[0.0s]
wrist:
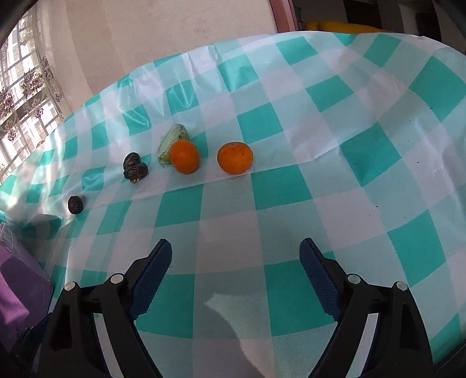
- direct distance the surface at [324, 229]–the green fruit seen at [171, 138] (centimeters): 23.2
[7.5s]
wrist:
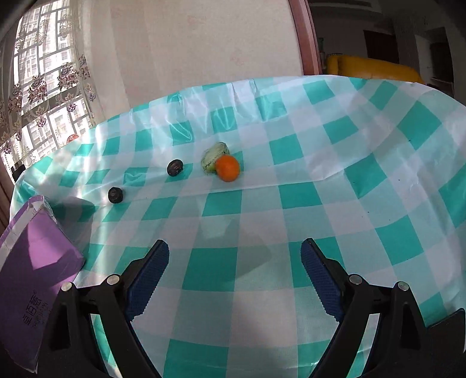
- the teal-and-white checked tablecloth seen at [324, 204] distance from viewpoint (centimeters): 22.5
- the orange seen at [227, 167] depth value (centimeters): 29.5
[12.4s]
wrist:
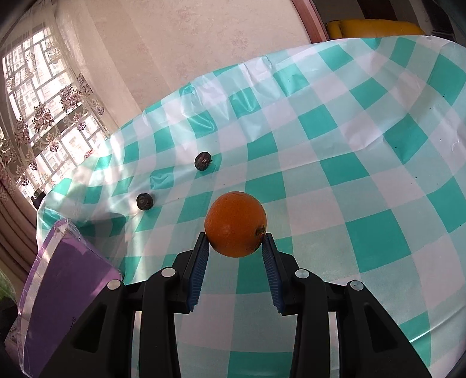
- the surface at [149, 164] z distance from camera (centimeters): 42.0
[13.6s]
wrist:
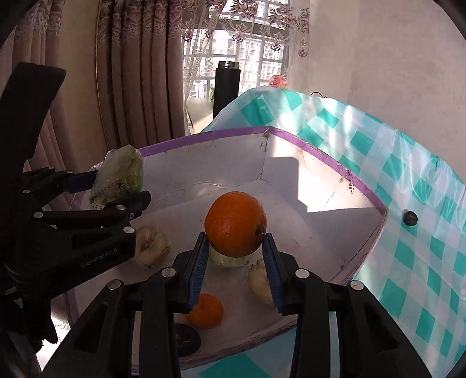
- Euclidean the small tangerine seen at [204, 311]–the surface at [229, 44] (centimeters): 114.7
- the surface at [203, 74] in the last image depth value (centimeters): 88.6
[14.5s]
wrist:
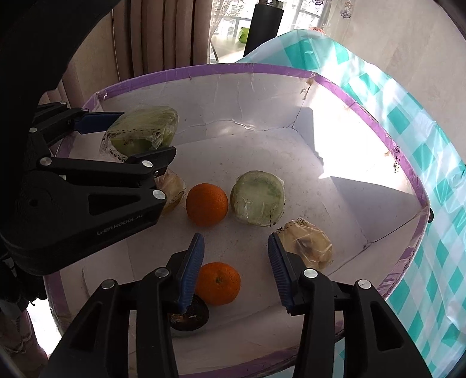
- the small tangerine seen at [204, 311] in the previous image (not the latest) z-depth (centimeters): 15.2
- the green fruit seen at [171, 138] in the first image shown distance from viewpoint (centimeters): 25.5
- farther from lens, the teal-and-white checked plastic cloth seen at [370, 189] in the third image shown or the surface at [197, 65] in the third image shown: surface at [197, 65] in the third image shown
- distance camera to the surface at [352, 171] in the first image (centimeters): 16.5
